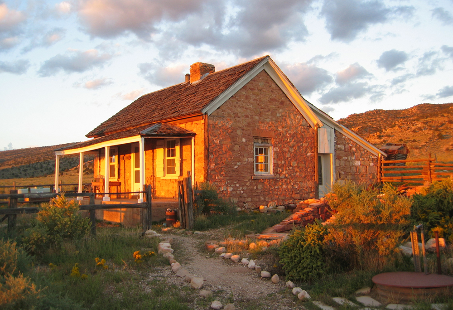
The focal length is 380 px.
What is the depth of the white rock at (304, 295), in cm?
512.1
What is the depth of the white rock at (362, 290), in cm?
521.9
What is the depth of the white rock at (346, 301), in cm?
492.2
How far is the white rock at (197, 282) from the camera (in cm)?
560.9
